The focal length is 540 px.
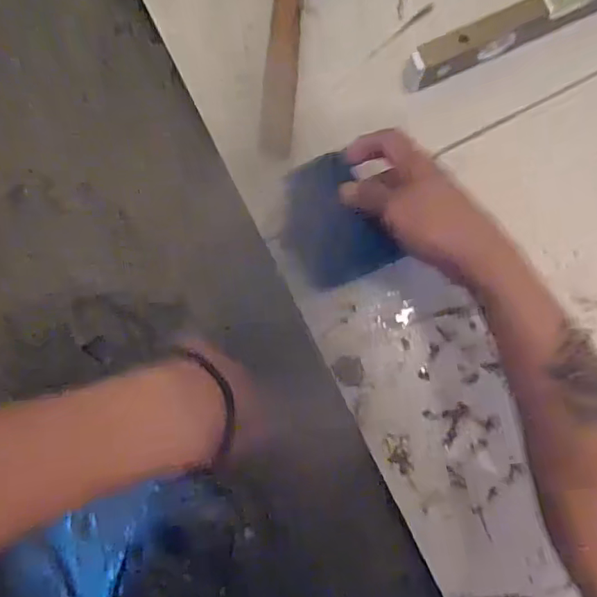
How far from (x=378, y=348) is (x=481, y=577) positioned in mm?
224

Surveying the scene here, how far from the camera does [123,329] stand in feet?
1.689

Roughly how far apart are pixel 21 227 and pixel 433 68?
0.423 m

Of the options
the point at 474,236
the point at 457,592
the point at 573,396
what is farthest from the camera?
the point at 457,592

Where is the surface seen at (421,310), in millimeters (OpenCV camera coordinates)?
(115, 11, 500)

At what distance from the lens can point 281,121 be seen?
51.1cm

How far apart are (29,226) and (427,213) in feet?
1.277

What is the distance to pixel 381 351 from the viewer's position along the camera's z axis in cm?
50.2

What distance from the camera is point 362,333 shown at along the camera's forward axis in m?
0.502

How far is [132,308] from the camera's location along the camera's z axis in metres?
0.519

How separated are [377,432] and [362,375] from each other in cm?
5.4

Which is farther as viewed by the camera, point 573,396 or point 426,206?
point 426,206

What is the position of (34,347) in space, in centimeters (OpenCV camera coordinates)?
(-25.2, 4.7, 51.3)

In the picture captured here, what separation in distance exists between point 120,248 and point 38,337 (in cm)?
11.4

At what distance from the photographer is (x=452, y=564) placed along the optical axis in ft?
1.586

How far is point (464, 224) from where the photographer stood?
36.5 centimetres

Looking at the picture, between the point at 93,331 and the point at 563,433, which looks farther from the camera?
the point at 93,331

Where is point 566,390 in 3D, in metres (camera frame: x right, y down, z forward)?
(0.156, 0.054, 0.310)

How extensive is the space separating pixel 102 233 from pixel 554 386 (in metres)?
0.424

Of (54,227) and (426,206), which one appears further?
(54,227)

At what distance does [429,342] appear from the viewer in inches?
19.68

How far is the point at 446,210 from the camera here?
376 mm

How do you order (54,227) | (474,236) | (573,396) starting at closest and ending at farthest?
(573,396) < (474,236) < (54,227)
